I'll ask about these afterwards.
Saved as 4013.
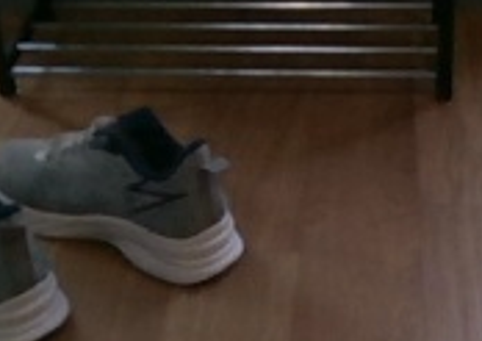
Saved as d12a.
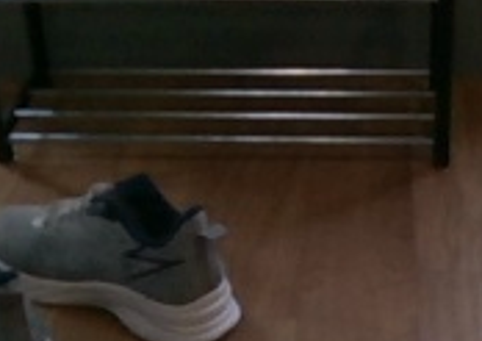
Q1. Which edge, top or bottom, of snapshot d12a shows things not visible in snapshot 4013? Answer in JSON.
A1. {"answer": "top"}

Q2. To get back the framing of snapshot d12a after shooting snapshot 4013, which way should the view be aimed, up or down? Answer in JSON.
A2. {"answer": "up"}

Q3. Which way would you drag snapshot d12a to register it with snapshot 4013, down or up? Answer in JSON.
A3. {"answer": "up"}

